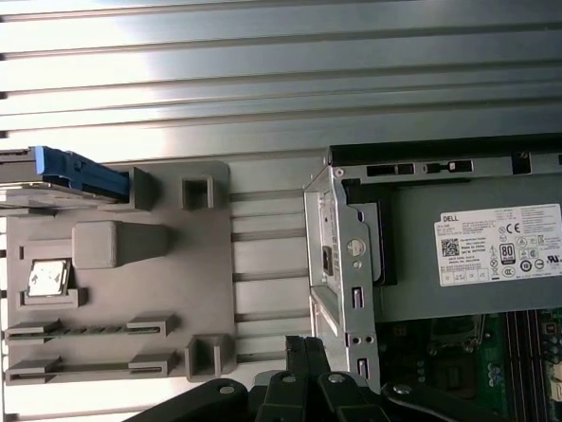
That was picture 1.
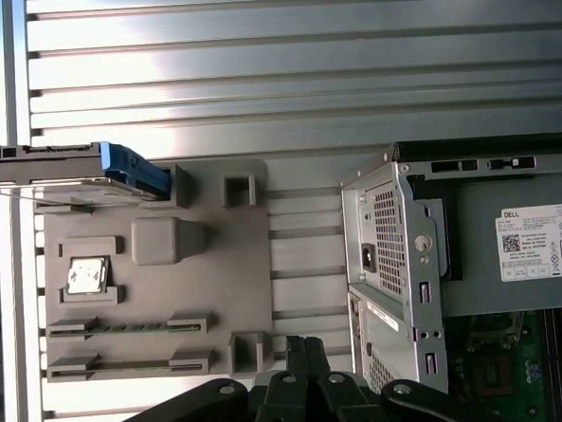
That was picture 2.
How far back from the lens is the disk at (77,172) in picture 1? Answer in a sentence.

The camera's distance to the disk at (77,172) in picture 1 comes out to 0.243 metres.

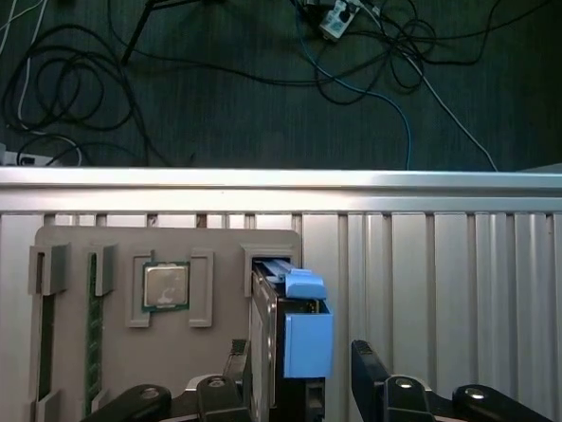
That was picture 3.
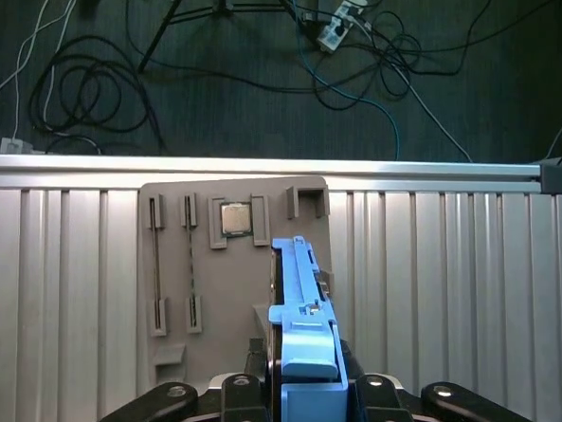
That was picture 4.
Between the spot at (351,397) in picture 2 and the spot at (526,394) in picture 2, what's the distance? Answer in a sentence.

From the spot at (351,397) in picture 2 to the spot at (526,394) in picture 2 it is 0.357 metres.

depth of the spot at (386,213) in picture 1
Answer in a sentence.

The camera depth at the spot at (386,213) in picture 1 is 0.207 metres.

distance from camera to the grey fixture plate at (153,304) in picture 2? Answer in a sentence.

Measured from the camera, the grey fixture plate at (153,304) in picture 2 is 0.363 metres away.

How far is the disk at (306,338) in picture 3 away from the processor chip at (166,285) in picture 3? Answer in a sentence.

The estimated distance from the processor chip at (166,285) in picture 3 to the disk at (306,338) in picture 3 is 0.165 metres.

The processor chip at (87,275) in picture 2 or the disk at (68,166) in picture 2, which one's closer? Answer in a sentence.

Looking at the disk at (68,166) in picture 2 and the processor chip at (87,275) in picture 2, what sits nearer the lens is the disk.

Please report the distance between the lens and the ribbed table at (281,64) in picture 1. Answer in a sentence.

In camera coordinates, the ribbed table at (281,64) in picture 1 has a depth of 0.380 metres.

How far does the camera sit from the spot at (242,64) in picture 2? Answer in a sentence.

The spot at (242,64) in picture 2 sits 0.379 metres from the camera.

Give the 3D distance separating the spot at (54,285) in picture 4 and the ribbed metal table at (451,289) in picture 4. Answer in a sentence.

Taking depth into account, the spot at (54,285) in picture 4 and the ribbed metal table at (451,289) in picture 4 are 0.459 metres apart.

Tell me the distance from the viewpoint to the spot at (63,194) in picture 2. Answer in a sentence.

The camera's distance to the spot at (63,194) in picture 2 comes out to 0.268 metres.

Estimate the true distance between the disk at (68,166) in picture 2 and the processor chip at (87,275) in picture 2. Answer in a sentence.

The Euclidean distance from the disk at (68,166) in picture 2 to the processor chip at (87,275) in picture 2 measures 0.170 metres.

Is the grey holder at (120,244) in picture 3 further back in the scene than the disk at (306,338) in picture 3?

yes

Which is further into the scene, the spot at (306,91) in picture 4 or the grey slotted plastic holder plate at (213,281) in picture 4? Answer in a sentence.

Comparing the grey slotted plastic holder plate at (213,281) in picture 4 and the spot at (306,91) in picture 4, the more distant object is the spot at (306,91) in picture 4.

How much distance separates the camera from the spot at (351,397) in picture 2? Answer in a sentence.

The camera sees the spot at (351,397) in picture 2 at a depth of 0.101 metres.

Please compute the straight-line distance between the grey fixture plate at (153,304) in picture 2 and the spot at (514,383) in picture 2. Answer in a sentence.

From the grey fixture plate at (153,304) in picture 2 to the spot at (514,383) in picture 2 it is 0.356 metres.

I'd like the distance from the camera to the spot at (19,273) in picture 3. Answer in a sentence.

The spot at (19,273) in picture 3 lies at roughly 0.291 metres from the camera.

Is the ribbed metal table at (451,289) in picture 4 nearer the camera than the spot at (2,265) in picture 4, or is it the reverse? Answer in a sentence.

Between the spot at (2,265) in picture 4 and the ribbed metal table at (451,289) in picture 4, the nearer to the camera turns out to be the spot at (2,265) in picture 4.

